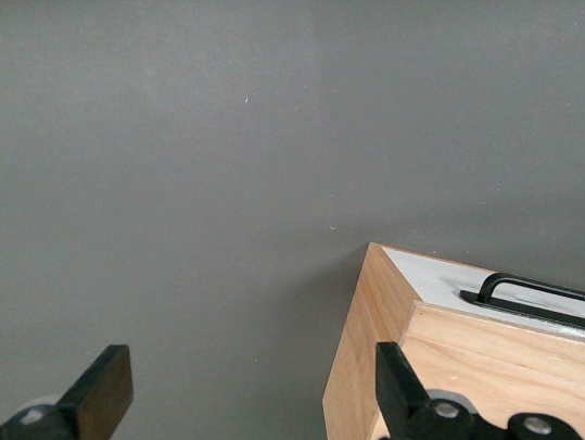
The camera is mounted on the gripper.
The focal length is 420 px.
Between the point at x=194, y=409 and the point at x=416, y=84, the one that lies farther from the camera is the point at x=194, y=409.
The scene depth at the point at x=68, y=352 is 62.2 centimetres.
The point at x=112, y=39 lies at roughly 52.5 centimetres from the camera.
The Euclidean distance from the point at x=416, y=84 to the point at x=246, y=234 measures 30.0 centimetres.
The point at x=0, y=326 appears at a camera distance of 61.0 centimetres.
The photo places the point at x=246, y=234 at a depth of 58.6 centimetres.
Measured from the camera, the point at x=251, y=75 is 53.9 centimetres away.
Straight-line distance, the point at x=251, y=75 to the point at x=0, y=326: 51.8 centimetres.
